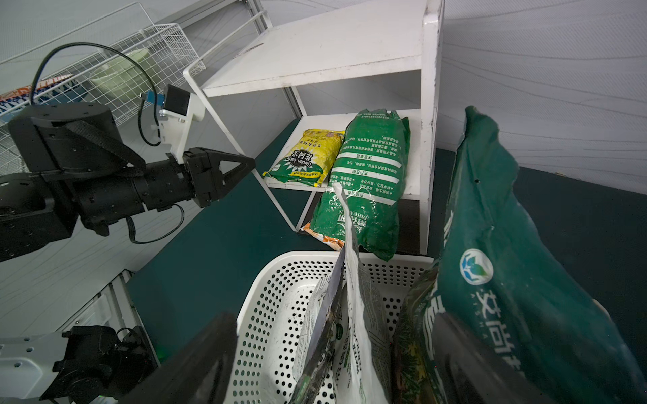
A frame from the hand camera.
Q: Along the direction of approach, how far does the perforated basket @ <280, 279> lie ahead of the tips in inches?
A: 11 inches
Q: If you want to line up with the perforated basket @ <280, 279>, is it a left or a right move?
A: Left
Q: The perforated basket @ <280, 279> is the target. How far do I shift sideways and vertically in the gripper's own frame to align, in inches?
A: 4 inches to the left; 10 inches down
